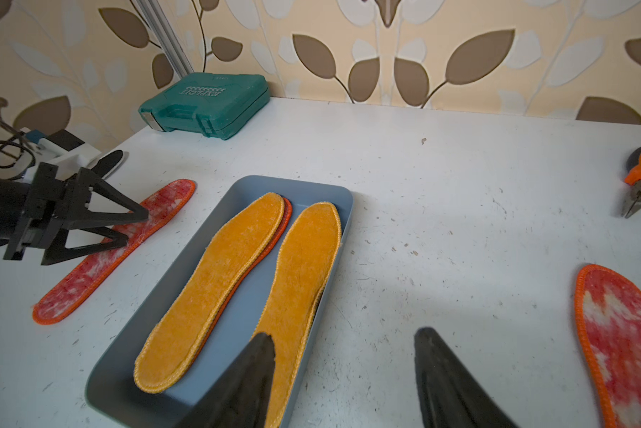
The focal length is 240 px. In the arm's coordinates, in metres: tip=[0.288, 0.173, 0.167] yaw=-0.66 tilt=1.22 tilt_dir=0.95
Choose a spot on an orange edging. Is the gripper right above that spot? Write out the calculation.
Orange edging: pixel (287, 214)
Going straight down, the gripper lands at: (364, 404)
Gap right in the image ≈ -0.097 m
Gap up in the image ≈ 0.205 m
Image right, in the arm's axes = (cos(yaw), sin(yaw)) = (cos(-0.66), sin(-0.66)) = (0.790, -0.613)
Image up, in the arm's axes = (-sin(yaw), cos(yaw)) = (0.613, 0.790)
Move = gap right × image right + gap up × image up = -0.097 × (0.790, -0.613) + 0.205 × (0.613, 0.790) = (0.049, 0.221) m
Target = tip + move = (0.288, 0.173) + (0.049, 0.221) = (0.337, 0.394) m
Distance to move = √(0.049² + 0.221²) = 0.226 m
Lined up (within 0.02 m)? 0.226 ≥ 0.02, so no
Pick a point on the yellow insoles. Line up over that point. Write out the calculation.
Yellow insoles: pixel (214, 281)
Going straight down, the gripper lands at: (364, 404)
Gap right in the image ≈ -0.172 m
Gap up in the image ≈ 0.109 m
Image right, in the arm's axes = (cos(yaw), sin(yaw)) = (cos(-0.66), sin(-0.66)) = (0.790, -0.613)
Image up, in the arm's axes = (-sin(yaw), cos(yaw)) = (0.613, 0.790)
Move = gap right × image right + gap up × image up = -0.172 × (0.790, -0.613) + 0.109 × (0.613, 0.790) = (-0.069, 0.192) m
Target = tip + move = (0.288, 0.173) + (-0.069, 0.192) = (0.219, 0.365) m
Distance to move = √((-0.069)² + 0.192²) = 0.204 m
Already lined up (within 0.02 m)? 0.204 ≥ 0.02, so no
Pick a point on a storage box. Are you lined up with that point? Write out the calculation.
Storage box: pixel (300, 185)
Going straight down, the gripper lands at: (364, 404)
Gap right in the image ≈ -0.074 m
Gap up in the image ≈ 0.231 m
Image right, in the arm's axes = (cos(yaw), sin(yaw)) = (cos(-0.66), sin(-0.66)) = (0.790, -0.613)
Image up, in the arm's axes = (-sin(yaw), cos(yaw)) = (0.613, 0.790)
Move = gap right × image right + gap up × image up = -0.074 × (0.790, -0.613) + 0.231 × (0.613, 0.790) = (0.083, 0.228) m
Target = tip + move = (0.288, 0.173) + (0.083, 0.228) = (0.371, 0.401) m
Distance to move = √(0.083² + 0.228²) = 0.243 m
Lined up (within 0.02 m)? 0.243 ≥ 0.02, so no
